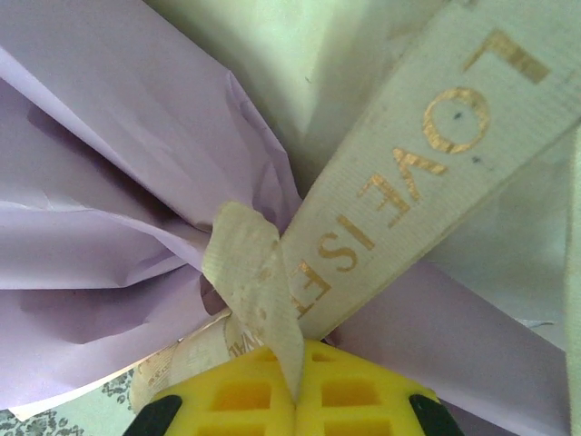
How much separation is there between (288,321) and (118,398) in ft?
2.497

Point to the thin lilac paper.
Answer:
(109, 164)

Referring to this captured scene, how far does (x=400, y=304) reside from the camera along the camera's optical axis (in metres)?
0.091

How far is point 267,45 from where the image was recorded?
0.313 ft

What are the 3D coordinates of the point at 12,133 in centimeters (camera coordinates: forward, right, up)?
(7.6, -6.0, 1.9)

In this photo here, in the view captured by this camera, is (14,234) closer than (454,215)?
No

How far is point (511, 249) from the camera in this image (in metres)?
0.106

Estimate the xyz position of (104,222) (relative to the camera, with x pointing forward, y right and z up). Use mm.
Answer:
(102, -53, 0)

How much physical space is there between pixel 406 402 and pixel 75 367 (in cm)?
9.9

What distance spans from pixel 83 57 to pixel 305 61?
0.170ft

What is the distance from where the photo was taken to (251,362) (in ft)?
0.249

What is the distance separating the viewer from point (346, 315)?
8.3 centimetres

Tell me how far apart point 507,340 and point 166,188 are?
90 mm

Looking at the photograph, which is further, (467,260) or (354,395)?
(467,260)

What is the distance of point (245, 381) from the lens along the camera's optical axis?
0.230ft

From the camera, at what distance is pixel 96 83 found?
3.01 inches

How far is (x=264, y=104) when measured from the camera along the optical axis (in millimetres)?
111

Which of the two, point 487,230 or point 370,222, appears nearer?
point 370,222
